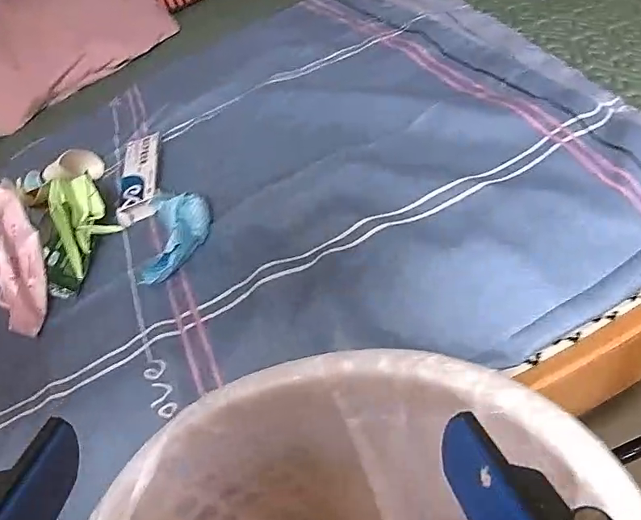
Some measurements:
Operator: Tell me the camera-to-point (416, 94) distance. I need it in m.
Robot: 0.468
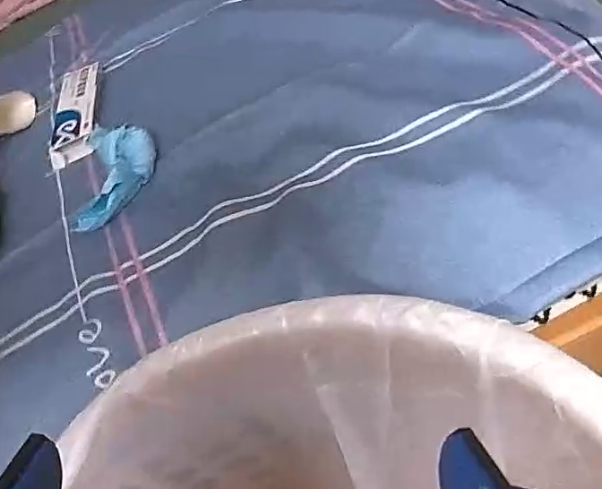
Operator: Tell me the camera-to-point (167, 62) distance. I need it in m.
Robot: 0.497
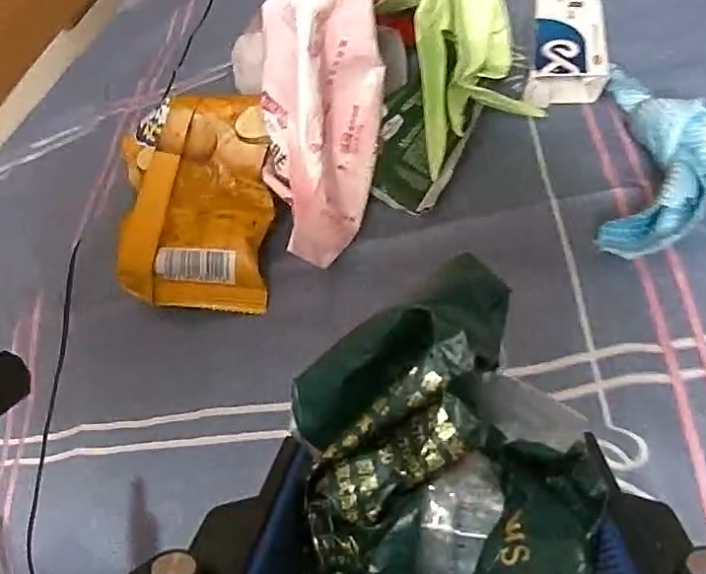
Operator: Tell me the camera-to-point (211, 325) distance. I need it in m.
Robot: 0.300
